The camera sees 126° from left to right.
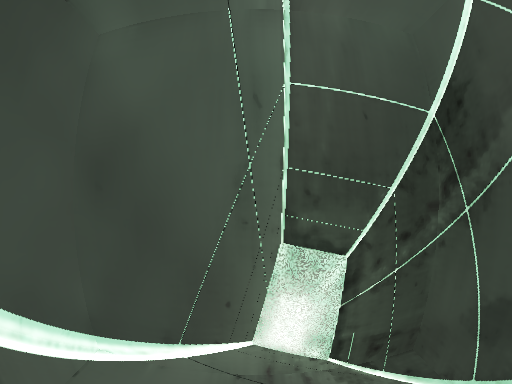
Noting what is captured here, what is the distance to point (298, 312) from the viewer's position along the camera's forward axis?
1.008 meters

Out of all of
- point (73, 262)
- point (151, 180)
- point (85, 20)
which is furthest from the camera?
point (151, 180)

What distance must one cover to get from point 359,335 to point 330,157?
1.915 feet

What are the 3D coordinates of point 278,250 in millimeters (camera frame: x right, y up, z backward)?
(116, -303, -1176)

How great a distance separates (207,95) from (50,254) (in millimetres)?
163

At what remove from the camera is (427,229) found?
398 mm

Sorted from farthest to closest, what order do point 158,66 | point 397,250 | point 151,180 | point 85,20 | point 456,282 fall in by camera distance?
point 397,250 > point 456,282 > point 151,180 > point 158,66 > point 85,20

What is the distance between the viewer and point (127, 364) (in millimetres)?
101

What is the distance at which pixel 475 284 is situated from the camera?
20.5cm

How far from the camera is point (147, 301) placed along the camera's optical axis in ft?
0.483

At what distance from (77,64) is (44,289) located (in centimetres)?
9.7

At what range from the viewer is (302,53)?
16.98 inches

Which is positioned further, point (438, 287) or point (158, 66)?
point (438, 287)

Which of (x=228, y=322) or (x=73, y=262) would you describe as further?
(x=228, y=322)

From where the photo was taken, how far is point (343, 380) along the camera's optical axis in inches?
10.81

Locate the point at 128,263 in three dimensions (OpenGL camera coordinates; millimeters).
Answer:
(-79, -44, -124)

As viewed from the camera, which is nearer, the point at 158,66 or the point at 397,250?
the point at 158,66

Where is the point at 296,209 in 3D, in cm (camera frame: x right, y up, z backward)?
(16.3, -7.0, -92.3)

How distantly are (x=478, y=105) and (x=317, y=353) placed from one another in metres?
1.101

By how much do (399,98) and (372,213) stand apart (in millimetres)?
481

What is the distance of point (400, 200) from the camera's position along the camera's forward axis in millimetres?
587

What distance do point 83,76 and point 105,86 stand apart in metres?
0.014

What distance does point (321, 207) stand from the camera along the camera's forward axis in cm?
86.2
